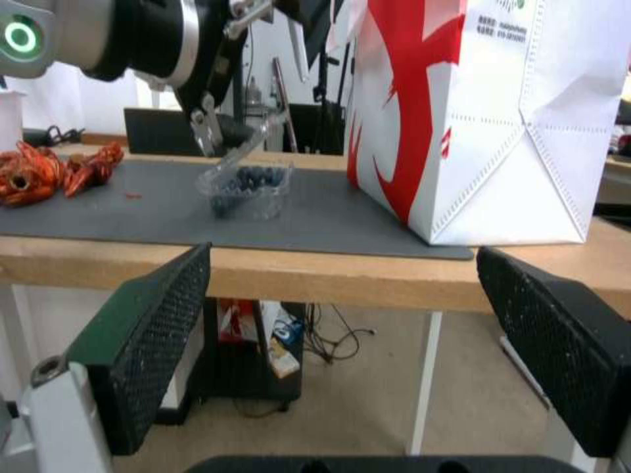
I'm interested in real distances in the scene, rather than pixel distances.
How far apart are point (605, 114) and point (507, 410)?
124.6 centimetres

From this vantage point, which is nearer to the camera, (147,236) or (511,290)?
(511,290)

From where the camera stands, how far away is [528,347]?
0.302ft

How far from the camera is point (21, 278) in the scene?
26.8 cm

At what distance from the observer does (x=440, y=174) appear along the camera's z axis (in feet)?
0.99

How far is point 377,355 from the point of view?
4.971 ft

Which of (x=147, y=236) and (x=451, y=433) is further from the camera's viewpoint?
(x=451, y=433)

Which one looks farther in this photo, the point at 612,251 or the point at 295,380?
the point at 295,380

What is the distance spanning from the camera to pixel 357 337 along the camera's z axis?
160.6 cm

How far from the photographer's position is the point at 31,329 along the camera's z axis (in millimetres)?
1030

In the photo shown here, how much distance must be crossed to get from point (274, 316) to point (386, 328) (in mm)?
615

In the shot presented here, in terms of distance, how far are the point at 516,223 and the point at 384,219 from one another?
14.2 cm

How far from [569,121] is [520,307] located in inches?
12.58

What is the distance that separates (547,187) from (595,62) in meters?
0.10

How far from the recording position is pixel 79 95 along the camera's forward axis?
88.3cm

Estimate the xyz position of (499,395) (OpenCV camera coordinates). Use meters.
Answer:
(0.797, 0.510, 1.363)

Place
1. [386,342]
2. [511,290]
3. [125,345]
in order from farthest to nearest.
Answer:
[386,342] → [511,290] → [125,345]

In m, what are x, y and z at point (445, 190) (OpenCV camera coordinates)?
(0.127, -0.034, 0.308)

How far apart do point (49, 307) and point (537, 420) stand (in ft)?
5.96

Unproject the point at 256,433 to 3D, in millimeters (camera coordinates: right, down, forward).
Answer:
(-204, 509, 1102)

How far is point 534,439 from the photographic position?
118.3cm

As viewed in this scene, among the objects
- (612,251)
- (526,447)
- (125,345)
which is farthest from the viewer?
(526,447)

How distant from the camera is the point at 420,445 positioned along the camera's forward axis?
43.87 inches
